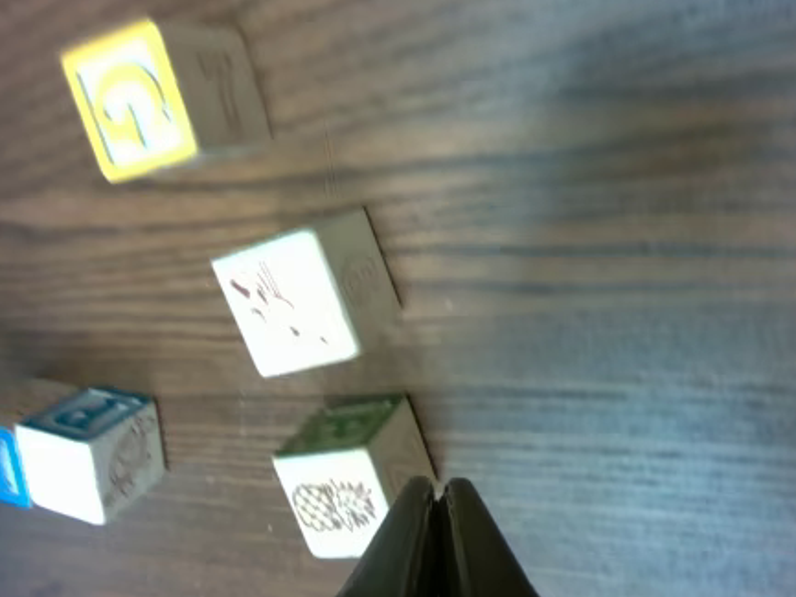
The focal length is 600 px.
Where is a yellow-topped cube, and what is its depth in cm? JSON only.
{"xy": [160, 76], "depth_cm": 12.7}
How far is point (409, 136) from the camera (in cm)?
14.5
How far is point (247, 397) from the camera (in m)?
0.189
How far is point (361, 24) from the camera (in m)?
0.141
